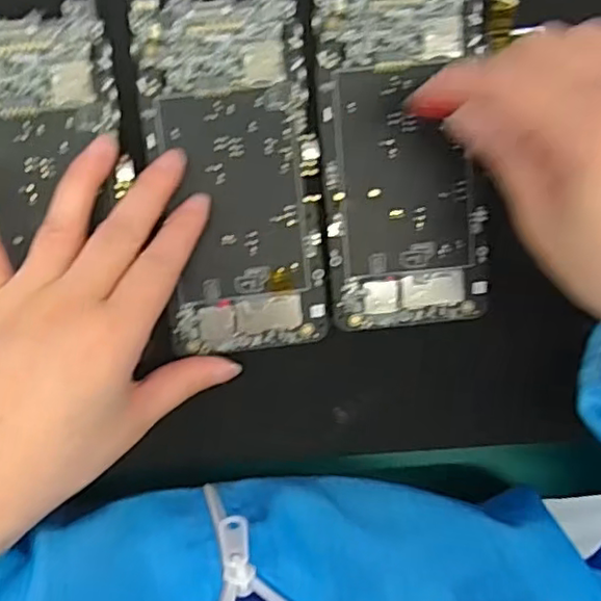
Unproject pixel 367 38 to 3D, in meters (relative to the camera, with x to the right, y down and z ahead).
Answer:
(0.028, -0.114, 0.292)

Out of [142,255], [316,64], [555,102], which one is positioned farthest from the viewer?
[316,64]

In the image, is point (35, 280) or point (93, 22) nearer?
point (35, 280)

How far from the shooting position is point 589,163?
22.3cm

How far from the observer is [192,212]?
10.78 inches

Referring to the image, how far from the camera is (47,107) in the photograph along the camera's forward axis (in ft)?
0.898

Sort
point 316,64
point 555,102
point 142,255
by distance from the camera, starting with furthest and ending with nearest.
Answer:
point 316,64
point 142,255
point 555,102

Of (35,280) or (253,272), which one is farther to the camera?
(253,272)

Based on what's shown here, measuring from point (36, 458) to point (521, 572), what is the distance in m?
0.183

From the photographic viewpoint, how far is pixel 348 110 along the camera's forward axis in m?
0.294

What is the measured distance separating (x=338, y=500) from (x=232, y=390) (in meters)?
0.092

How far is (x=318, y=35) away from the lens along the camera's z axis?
28.9 centimetres

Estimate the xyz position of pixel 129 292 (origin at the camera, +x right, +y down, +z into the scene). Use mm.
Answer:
(-68, -3, 250)

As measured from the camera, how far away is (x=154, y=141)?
0.282m

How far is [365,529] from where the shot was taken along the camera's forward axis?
0.849ft

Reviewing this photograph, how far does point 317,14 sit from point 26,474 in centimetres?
22.4

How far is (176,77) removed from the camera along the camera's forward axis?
0.924 feet

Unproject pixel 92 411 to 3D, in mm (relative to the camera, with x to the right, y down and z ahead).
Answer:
(-82, 43, 243)

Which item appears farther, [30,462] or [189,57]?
[189,57]

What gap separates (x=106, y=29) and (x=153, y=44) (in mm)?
21

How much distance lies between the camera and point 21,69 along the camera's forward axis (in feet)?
0.890

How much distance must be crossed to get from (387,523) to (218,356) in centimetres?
10.3

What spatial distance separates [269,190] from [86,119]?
3.36 inches
